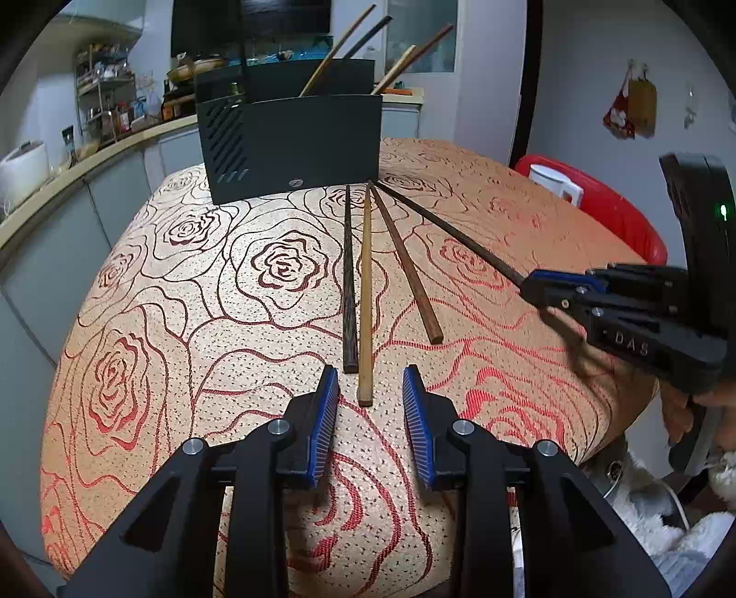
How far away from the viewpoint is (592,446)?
0.099 m

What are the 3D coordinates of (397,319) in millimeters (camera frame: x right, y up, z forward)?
(17, -8, 163)

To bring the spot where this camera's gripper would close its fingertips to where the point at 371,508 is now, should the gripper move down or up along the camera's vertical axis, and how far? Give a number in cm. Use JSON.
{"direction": "down", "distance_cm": 4.2}

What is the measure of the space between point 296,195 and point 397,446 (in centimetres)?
27.9

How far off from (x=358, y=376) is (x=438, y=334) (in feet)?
0.164

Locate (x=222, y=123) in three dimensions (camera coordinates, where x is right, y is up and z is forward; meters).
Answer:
(-0.154, 0.193, 0.226)

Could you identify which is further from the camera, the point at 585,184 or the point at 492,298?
the point at 585,184

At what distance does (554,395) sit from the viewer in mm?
123

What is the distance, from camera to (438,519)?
0.083 meters

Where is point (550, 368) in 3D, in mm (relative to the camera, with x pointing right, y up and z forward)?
(106, -37, 137)

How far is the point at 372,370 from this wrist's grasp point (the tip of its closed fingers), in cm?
0.8

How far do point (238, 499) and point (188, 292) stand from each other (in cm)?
17.1

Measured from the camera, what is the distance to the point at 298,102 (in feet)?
0.780

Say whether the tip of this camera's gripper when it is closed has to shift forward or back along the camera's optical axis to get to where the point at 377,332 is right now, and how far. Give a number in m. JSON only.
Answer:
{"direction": "forward", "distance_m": 0.025}

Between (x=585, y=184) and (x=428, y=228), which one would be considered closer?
(x=428, y=228)

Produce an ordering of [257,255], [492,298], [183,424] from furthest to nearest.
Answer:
[257,255] > [492,298] > [183,424]

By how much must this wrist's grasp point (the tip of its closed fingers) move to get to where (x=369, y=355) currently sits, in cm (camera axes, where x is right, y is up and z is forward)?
(0.1, 0.9, 1.2)

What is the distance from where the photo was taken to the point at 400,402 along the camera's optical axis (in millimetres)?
125

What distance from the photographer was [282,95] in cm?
25.6

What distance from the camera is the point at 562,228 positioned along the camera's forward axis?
0.283m

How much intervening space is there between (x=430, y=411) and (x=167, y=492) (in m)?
0.082

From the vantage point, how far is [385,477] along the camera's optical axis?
0.099 m

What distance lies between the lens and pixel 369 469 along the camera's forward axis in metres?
0.101

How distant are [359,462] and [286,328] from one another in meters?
0.084

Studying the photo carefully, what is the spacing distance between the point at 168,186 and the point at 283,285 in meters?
0.406

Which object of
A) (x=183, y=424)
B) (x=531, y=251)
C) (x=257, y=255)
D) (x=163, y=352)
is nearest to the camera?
(x=183, y=424)

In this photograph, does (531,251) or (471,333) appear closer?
(471,333)
